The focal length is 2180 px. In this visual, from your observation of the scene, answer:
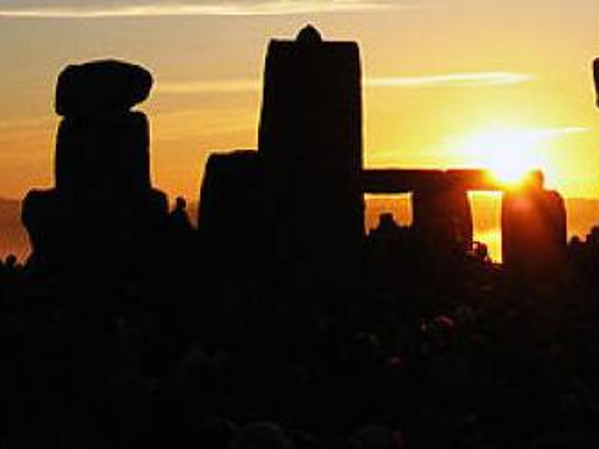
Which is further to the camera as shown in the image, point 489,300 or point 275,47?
point 275,47

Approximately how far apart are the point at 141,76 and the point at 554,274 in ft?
20.6

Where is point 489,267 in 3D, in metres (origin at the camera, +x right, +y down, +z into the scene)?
(2.40, 0.55, 27.48)

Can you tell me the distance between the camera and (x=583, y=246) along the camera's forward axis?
2995cm

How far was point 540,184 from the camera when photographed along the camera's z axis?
38040 millimetres

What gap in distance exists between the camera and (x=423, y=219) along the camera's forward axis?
38446 millimetres

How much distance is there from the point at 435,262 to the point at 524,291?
2.05 m

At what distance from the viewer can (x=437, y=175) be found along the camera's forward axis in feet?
128

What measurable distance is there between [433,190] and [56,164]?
11870 millimetres

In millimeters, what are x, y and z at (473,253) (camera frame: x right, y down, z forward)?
(2357, 392, 29516)

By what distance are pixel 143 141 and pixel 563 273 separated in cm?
598

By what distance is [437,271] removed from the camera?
2403cm

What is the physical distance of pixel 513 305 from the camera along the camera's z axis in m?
20.3

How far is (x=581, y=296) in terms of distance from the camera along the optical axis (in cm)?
2233

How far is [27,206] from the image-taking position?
27618 mm

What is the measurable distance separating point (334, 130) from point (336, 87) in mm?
561

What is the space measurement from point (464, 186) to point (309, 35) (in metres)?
11.6

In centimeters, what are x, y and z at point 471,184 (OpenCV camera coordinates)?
(308, -71, 3897)

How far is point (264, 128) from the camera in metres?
28.2
